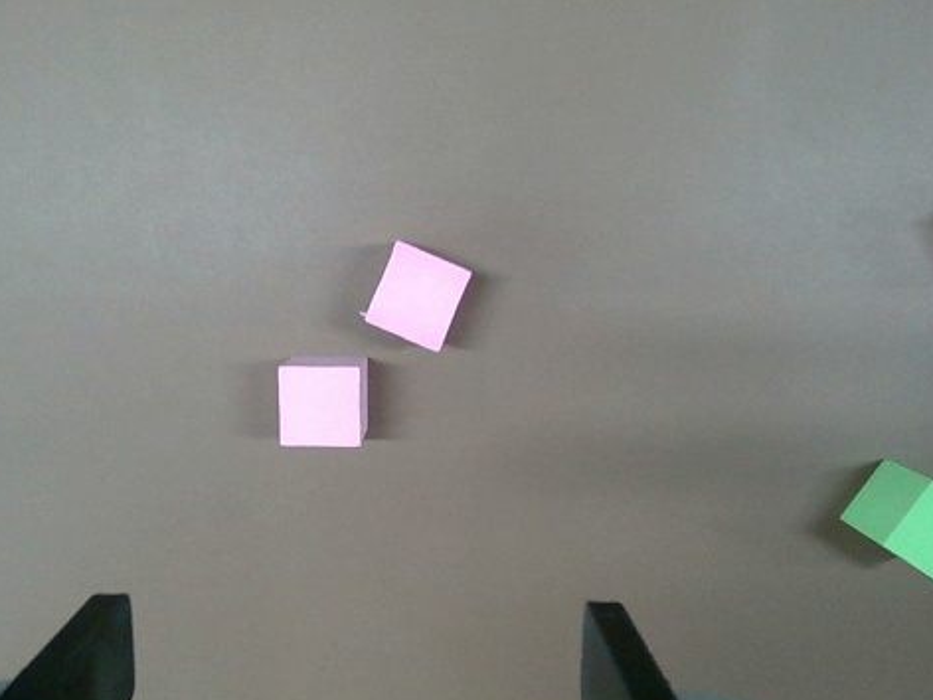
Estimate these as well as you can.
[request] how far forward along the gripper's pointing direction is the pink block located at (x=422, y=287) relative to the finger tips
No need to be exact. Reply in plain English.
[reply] The forward distance from the fingertips along the approach axis to the pink block located at (x=422, y=287) is 39 cm.
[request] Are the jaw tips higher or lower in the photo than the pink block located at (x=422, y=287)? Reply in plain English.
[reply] In the photo, the jaw tips appear lower than the pink block located at (x=422, y=287).
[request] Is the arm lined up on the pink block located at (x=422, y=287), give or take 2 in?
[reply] no
